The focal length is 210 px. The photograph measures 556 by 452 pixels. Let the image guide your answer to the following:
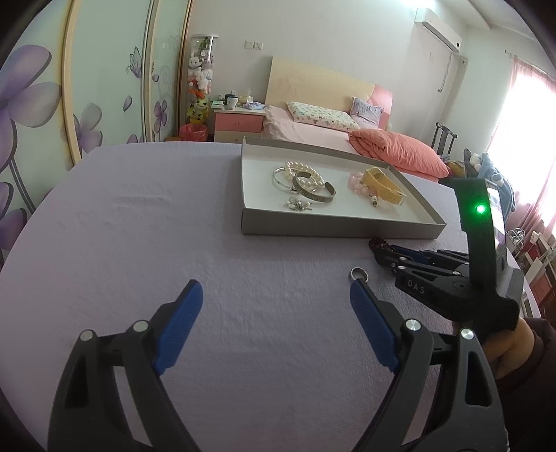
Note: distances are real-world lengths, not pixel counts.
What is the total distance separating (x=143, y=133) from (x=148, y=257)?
1.380 metres

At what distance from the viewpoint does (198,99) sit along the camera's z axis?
1628 mm

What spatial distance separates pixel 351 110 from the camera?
1.979 m

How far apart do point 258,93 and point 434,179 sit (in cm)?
179.9

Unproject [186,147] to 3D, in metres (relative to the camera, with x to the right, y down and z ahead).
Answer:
(-0.171, -0.151, 0.360)

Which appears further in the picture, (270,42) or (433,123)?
(433,123)

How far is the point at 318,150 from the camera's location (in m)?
0.384

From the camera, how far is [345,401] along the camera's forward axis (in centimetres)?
11.6

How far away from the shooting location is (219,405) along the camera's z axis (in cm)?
10.3

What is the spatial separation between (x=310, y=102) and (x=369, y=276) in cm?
219.6

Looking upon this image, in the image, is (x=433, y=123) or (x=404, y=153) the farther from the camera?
(x=433, y=123)

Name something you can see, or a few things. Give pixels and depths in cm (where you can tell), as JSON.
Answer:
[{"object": "flowered wardrobe", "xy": [42, 104]}, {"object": "tray", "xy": [334, 229], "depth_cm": 23.7}, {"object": "nightstand", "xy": [238, 120], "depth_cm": 171.8}]

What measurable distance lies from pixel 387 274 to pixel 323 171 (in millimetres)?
222

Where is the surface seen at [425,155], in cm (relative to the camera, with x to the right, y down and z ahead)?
(106.2, -51.2, 119.4)

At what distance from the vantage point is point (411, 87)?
188.8 centimetres

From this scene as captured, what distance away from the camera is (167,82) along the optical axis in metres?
1.290

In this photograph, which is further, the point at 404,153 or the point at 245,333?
the point at 404,153

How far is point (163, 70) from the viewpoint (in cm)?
112.7
